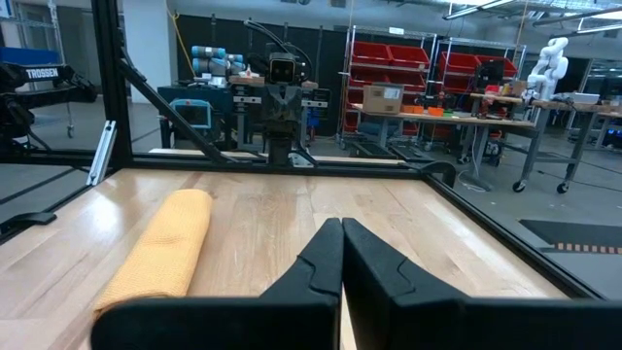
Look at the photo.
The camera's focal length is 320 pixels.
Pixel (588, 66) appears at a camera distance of 415 centimeters.
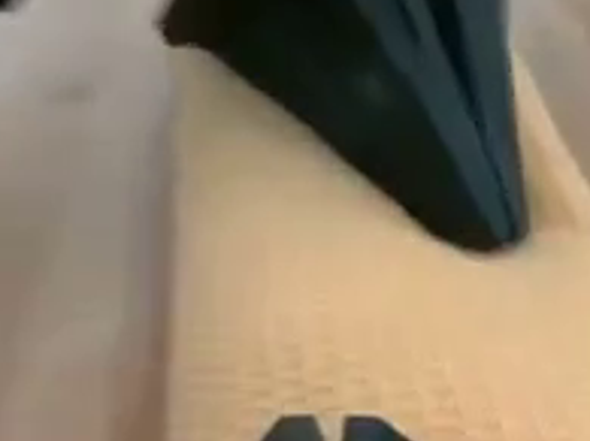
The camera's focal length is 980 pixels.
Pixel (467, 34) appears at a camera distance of 18 centimeters.
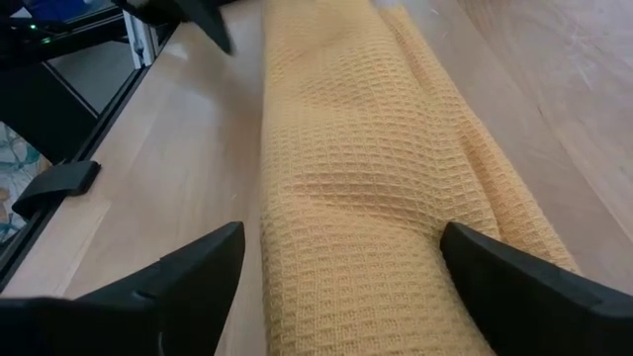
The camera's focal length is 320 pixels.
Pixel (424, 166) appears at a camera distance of 10 centimeters.
